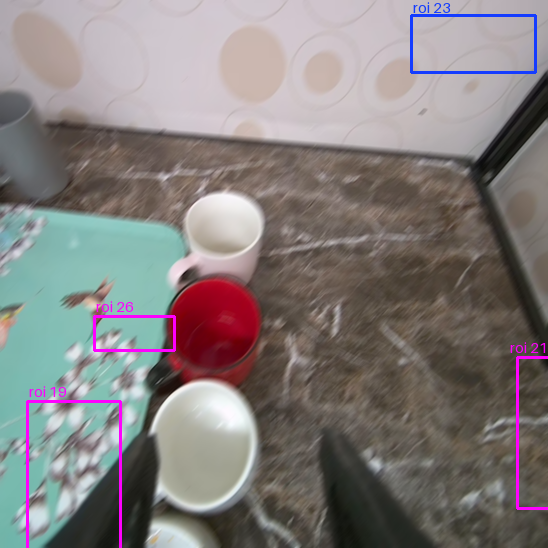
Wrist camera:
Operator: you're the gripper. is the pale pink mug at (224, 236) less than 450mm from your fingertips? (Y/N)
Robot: Y
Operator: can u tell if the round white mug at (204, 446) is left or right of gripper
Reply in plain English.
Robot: Left, judging by the image.
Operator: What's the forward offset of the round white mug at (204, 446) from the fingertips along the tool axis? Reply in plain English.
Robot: 92mm in the pointing direction.
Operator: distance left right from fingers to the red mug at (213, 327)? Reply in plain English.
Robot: From here, 29mm left.
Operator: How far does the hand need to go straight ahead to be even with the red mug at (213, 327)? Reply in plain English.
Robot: About 216mm.
